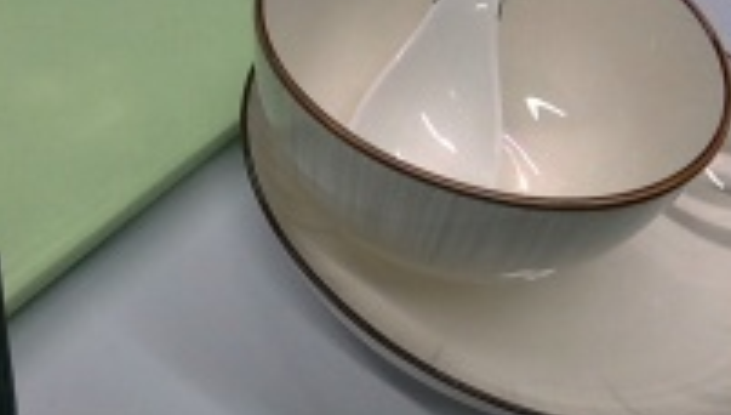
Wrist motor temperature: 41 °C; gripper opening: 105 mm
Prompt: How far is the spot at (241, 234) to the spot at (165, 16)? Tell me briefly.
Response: Straight-line distance, the spot at (241, 234) to the spot at (165, 16): 10.0 cm.

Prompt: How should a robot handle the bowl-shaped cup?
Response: Grip it gently and keep it level, because it looks breakable and has a loose spoon inside.

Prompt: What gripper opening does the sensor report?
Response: The sensor reports a gripper opening of 105 mm.

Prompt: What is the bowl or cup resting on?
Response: A saucer or plate

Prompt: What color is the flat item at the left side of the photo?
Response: It is light green.

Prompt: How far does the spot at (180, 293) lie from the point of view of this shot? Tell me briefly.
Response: In this image, the depth of the spot at (180, 293) is roughly 21.3 cm.

